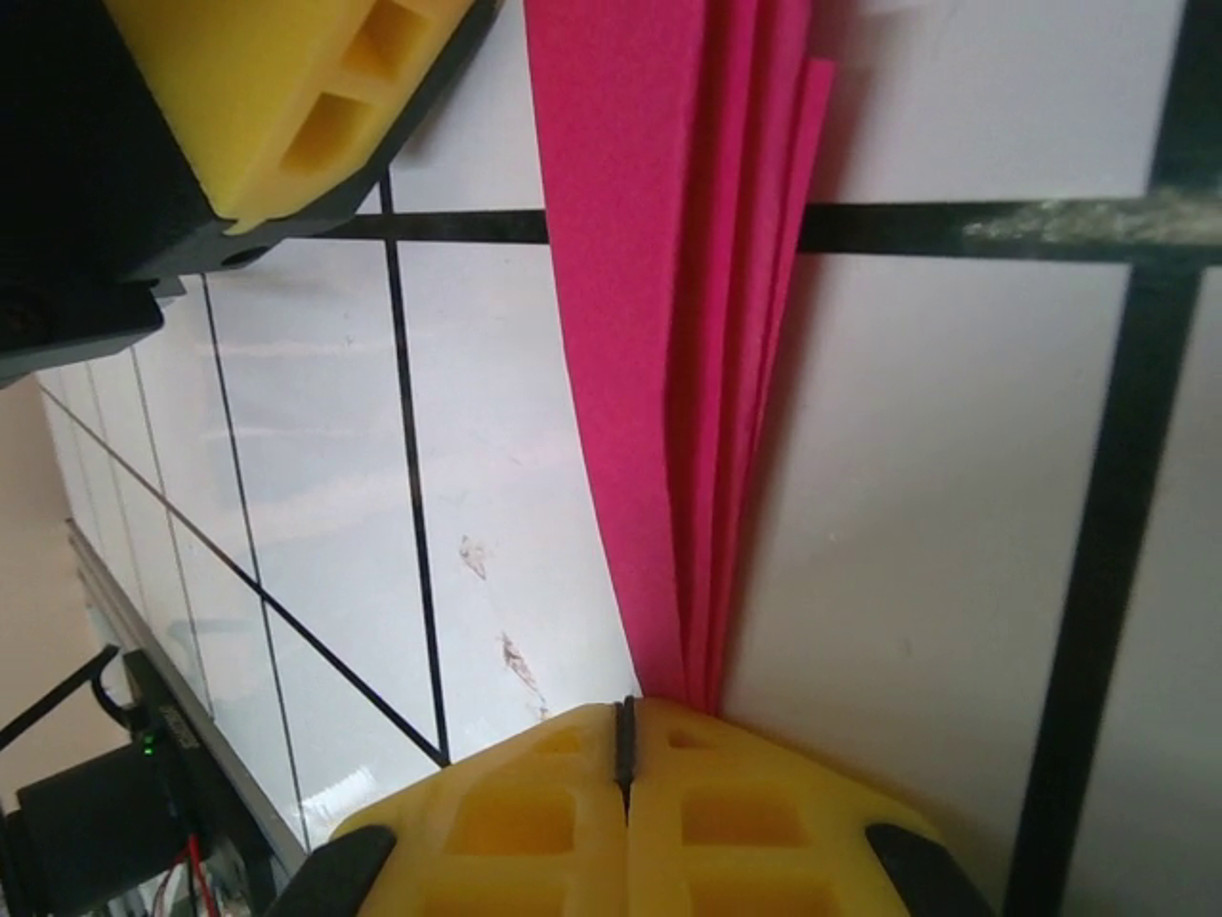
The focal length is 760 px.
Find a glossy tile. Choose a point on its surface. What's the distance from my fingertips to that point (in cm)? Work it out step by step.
Where the fingertips would meet: at (626, 745), depth ≈ 9.3 cm
Glossy tile: at (927, 467), depth ≈ 6.1 cm
Ahead = object depth − fingertip depth = 6.1 − 9.3 = -3.2 cm
Right of the fingertips ≈ 2.4 cm
Down from the fingertips ≈ -3.4 cm
Straight-line distance = √(ahead² + right² + down²) = √((-3.2)² + 2.4² + (-3.4)²) = 5.2 cm
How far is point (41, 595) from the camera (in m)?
0.576
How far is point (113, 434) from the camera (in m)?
0.336
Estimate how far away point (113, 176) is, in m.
0.077
